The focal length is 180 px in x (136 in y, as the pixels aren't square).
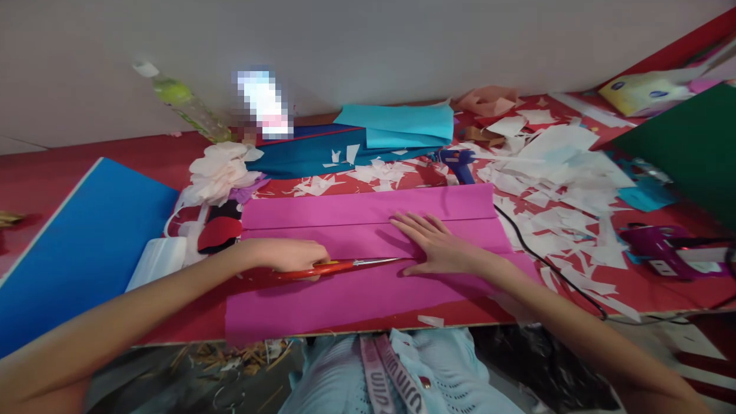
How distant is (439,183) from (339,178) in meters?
0.219

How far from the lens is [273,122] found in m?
0.430

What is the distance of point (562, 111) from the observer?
0.526m

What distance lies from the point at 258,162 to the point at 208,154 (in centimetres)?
11.3

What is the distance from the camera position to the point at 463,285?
1.027 feet

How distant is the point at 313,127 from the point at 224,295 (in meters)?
0.507

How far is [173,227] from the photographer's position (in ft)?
1.176

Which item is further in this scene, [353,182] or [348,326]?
[353,182]

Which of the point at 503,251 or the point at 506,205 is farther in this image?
the point at 506,205

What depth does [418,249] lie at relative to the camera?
0.334m

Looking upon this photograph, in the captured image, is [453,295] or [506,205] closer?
[453,295]

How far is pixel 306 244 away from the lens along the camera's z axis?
0.237 metres

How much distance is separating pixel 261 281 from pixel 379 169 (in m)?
0.374

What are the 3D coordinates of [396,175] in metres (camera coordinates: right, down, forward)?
(0.059, -0.091, 0.413)

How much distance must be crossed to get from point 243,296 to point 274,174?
0.330 m

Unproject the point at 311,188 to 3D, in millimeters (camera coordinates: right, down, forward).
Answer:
(-128, -54, 403)

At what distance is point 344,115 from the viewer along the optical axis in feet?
1.530

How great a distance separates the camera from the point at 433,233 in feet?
1.033

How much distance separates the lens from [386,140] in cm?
44.6

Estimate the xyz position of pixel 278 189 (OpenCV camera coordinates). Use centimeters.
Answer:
(-20.4, -5.4, 40.3)

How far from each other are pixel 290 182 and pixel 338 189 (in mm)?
117
